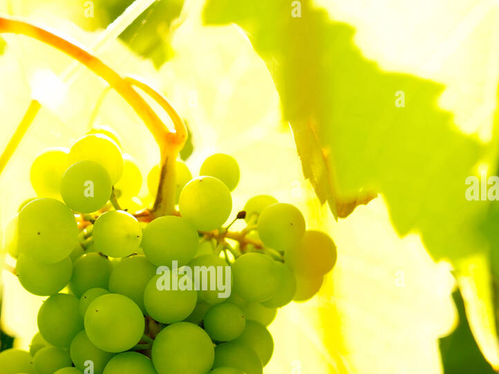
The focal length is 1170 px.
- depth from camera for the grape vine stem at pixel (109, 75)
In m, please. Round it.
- Looks like 0.29 metres.
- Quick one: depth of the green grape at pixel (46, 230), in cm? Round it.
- About 27 centimetres from the camera.
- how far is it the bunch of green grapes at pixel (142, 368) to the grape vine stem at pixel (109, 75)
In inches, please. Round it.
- Somewhere around 3 inches.
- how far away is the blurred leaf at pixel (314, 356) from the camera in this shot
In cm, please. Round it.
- 34 centimetres.
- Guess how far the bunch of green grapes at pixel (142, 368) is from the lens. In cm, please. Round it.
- 28 centimetres from the camera.
